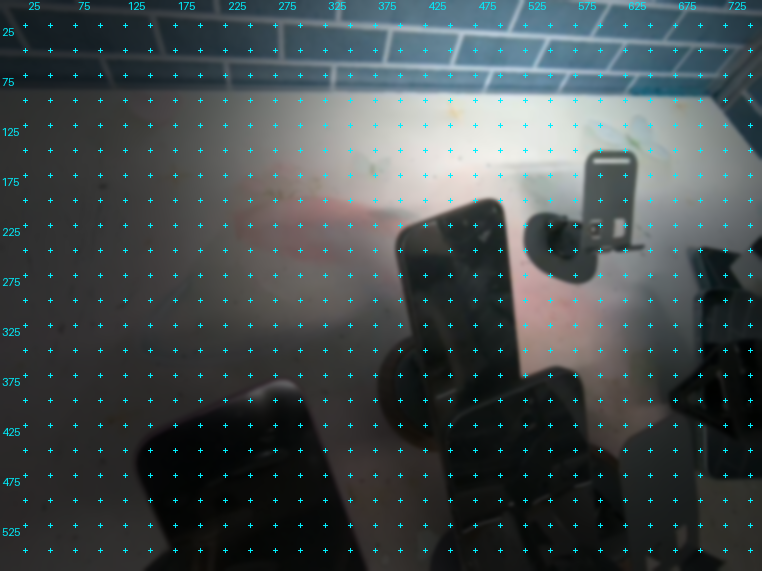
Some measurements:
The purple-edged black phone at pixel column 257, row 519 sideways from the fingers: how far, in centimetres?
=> 5.0 centimeters left or so.
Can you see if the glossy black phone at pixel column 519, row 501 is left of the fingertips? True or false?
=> false
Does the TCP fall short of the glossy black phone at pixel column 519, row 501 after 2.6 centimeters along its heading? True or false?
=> true
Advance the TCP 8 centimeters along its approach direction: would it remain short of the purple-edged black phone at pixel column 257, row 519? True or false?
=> false
